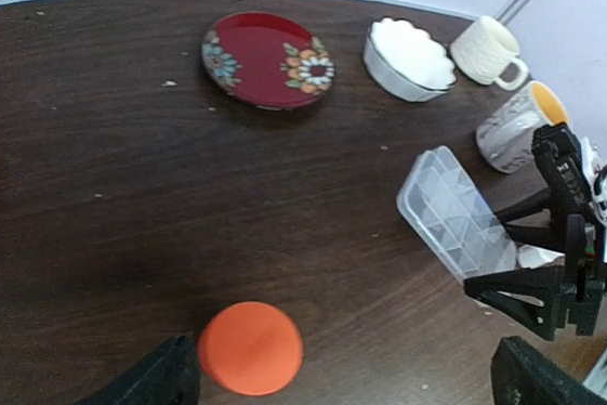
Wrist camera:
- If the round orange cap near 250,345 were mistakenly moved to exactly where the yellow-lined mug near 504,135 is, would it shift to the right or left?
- Right.
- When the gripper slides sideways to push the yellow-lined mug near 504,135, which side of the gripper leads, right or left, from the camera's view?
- Right.
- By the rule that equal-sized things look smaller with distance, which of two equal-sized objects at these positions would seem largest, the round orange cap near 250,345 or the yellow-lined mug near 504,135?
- The round orange cap.
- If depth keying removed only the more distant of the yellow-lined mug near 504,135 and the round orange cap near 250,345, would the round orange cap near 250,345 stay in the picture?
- Yes.
